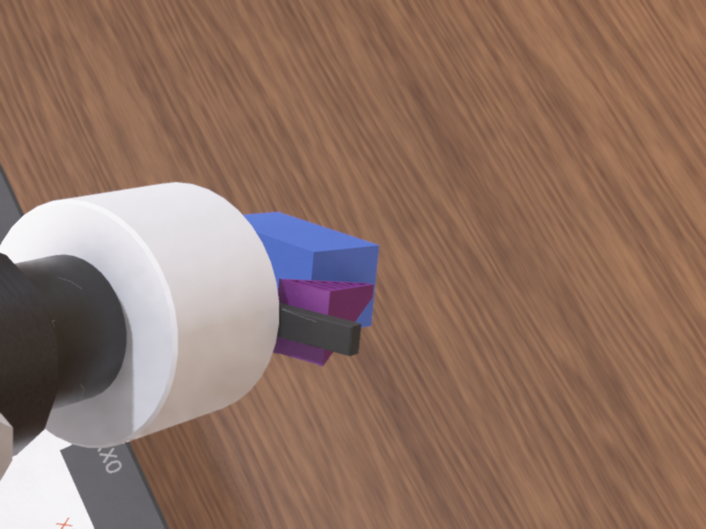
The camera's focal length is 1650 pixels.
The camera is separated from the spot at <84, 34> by 1597 mm.
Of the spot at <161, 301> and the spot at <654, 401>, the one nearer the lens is the spot at <161, 301>.
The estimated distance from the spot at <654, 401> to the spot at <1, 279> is 1069 mm.
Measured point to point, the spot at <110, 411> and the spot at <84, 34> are 1142 mm apart.
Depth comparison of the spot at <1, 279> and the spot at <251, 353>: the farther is the spot at <251, 353>.
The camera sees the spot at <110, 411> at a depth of 502 mm.
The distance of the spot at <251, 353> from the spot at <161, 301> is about 46 mm.
